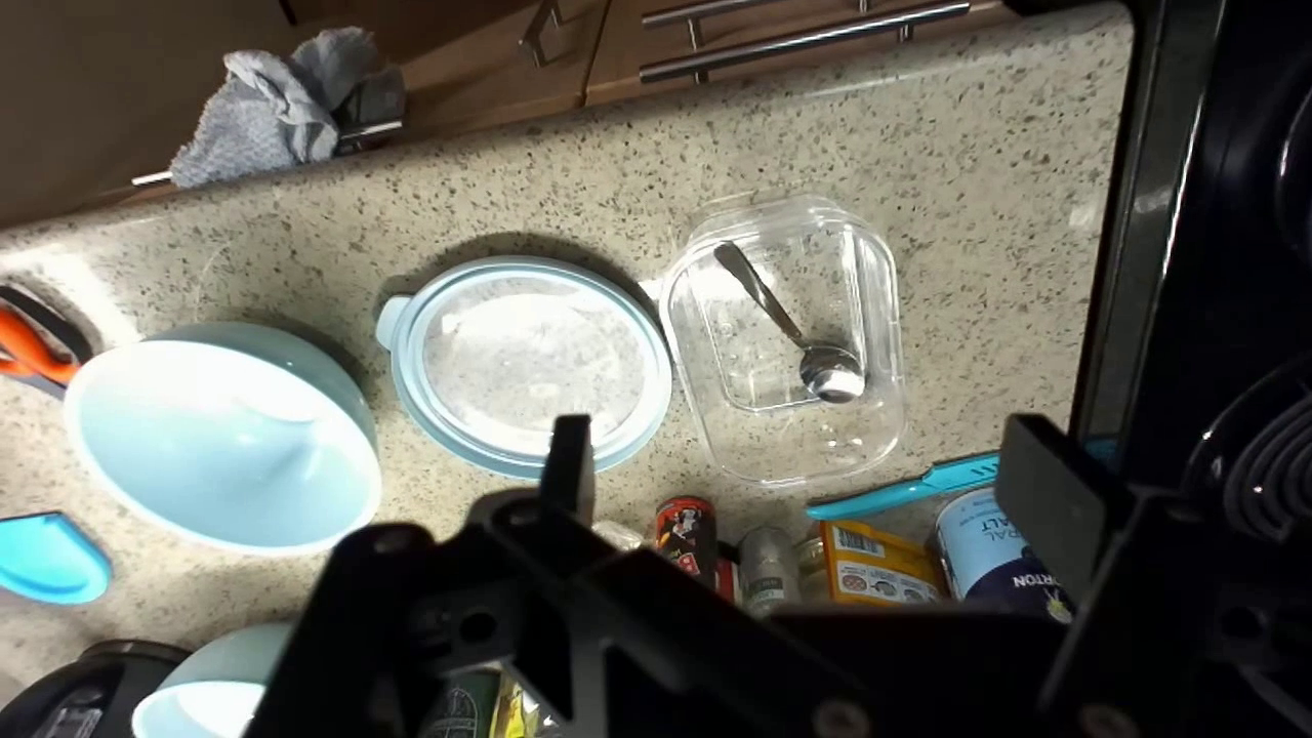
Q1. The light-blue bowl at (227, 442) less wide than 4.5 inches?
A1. Nope

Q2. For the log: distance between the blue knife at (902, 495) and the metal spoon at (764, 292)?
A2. About 25.6 centimetres

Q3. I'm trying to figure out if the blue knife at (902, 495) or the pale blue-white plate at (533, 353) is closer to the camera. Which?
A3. The pale blue-white plate

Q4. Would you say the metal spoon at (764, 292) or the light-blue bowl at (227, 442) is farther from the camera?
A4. The light-blue bowl

